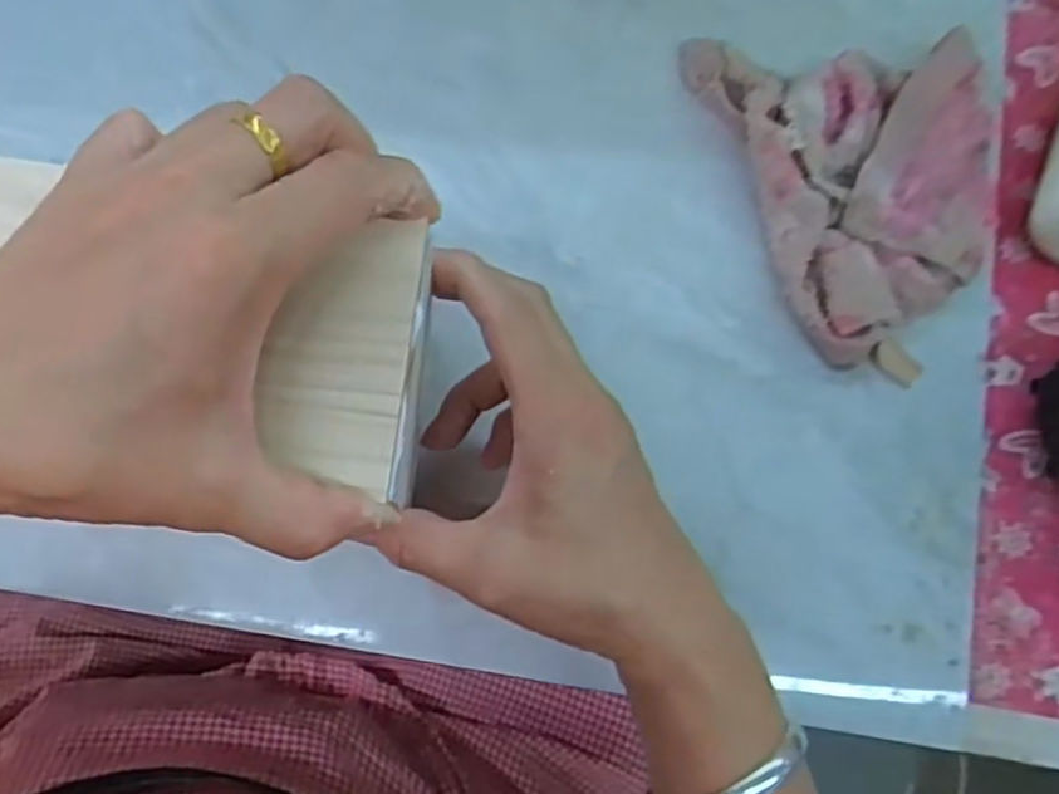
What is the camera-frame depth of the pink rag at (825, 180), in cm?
38.7
